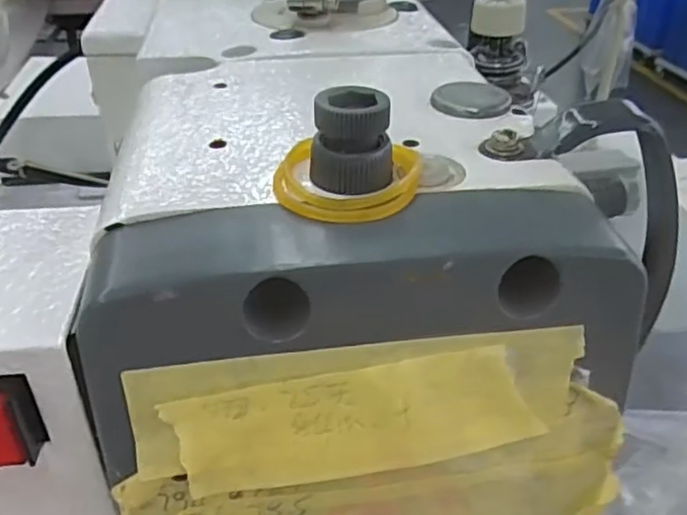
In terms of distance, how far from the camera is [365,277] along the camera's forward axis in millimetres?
121

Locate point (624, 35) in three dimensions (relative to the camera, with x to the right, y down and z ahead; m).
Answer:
(0.388, -0.307, 0.905)

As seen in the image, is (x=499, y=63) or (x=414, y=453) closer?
(x=414, y=453)

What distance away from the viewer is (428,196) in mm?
137

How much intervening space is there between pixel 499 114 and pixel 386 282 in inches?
2.92

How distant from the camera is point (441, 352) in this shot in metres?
0.126

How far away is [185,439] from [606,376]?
0.085 metres

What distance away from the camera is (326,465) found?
0.437ft

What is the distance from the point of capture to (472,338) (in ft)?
0.415

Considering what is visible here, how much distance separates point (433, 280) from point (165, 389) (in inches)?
2.12

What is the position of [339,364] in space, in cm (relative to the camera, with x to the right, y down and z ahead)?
(-0.1, 2.0, 12.5)

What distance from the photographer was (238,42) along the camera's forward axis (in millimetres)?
223

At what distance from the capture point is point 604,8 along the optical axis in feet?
2.934

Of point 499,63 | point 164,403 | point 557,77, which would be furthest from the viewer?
point 557,77

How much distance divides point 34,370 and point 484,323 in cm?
8.4

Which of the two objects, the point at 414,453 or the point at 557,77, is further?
the point at 557,77

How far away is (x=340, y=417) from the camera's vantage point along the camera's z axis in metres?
0.130

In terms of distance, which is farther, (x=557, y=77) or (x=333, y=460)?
(x=557, y=77)

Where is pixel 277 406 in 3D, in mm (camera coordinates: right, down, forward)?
(-13, 29, 127)

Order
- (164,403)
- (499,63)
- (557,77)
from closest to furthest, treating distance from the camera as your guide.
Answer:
(164,403), (499,63), (557,77)

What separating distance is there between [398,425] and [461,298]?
1.14 inches

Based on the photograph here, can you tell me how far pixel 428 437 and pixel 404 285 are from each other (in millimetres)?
33

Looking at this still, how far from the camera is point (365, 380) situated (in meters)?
0.127
